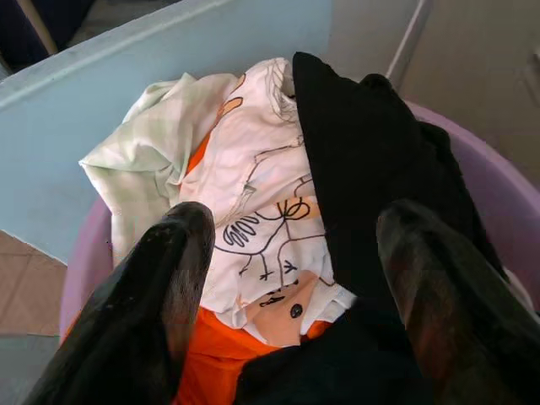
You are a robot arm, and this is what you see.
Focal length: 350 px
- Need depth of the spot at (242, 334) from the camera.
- 0.210 meters
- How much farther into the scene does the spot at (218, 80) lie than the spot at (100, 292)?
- 0.219 meters
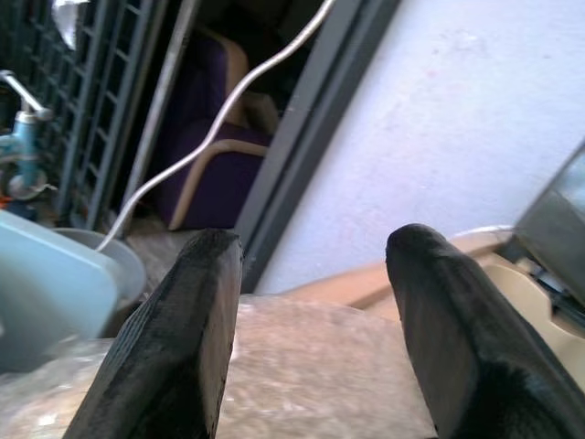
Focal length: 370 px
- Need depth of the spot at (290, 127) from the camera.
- 0.697 meters
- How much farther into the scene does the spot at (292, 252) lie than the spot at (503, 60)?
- 0.270 meters
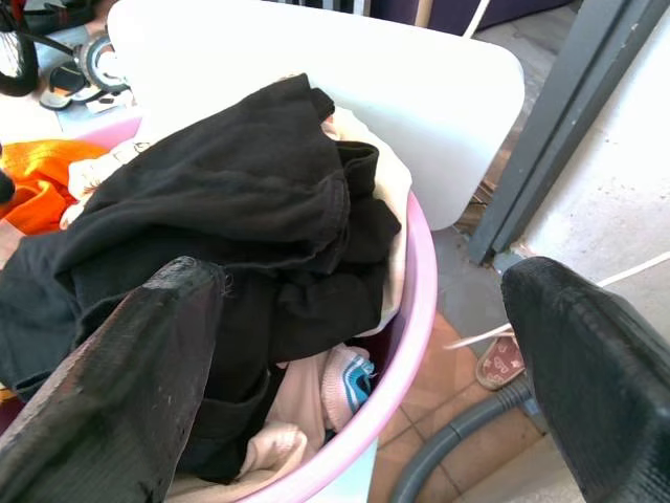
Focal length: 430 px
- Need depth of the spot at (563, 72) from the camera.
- 0.666 meters
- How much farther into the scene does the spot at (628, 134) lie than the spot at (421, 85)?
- 0.326 meters
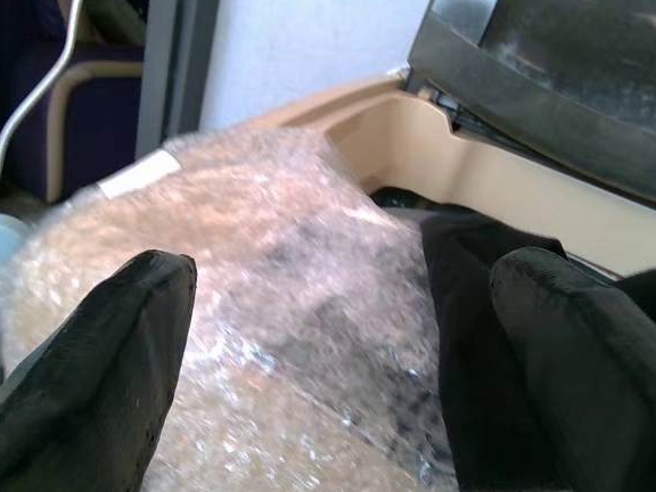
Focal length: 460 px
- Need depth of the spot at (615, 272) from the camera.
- 0.482 meters
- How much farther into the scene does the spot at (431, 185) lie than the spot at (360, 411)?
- 0.358 meters
